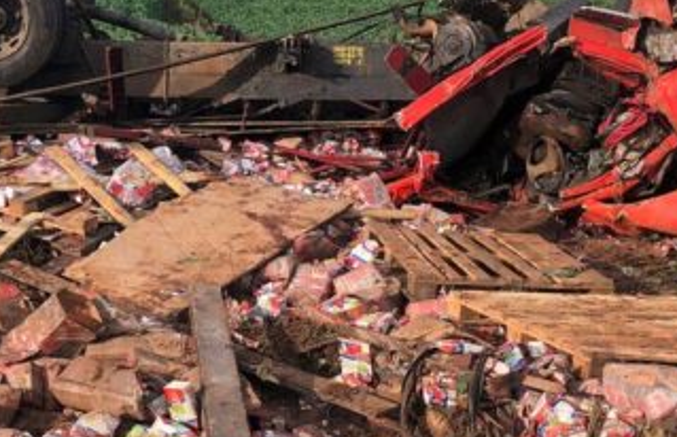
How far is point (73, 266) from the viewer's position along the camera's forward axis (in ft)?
18.8

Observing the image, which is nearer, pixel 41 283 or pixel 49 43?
pixel 41 283

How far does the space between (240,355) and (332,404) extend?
0.54 metres

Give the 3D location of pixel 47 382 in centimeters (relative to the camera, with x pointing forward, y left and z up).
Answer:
(433, 133, -75)

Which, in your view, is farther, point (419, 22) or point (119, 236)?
point (419, 22)

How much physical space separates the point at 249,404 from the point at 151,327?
3.36ft

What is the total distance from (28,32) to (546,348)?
4.79 metres

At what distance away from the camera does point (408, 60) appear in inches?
318

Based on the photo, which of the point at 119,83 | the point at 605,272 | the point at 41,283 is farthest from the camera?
the point at 119,83

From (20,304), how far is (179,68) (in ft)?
11.7

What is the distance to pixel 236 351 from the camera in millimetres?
4752

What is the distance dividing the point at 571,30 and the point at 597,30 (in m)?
0.18

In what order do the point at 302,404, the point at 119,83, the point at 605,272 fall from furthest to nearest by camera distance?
the point at 119,83
the point at 605,272
the point at 302,404

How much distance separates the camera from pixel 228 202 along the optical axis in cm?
674

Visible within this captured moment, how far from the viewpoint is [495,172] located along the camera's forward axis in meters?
8.54

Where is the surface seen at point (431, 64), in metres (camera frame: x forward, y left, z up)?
(8.31, -0.76, 1.28)

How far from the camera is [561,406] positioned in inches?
180

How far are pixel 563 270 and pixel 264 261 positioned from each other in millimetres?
1891

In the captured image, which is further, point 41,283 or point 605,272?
point 605,272

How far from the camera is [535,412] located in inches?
180

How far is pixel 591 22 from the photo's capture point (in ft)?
25.3

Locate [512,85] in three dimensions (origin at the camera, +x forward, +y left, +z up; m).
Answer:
(8.09, -1.38, 1.06)

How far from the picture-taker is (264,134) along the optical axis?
8.45 meters
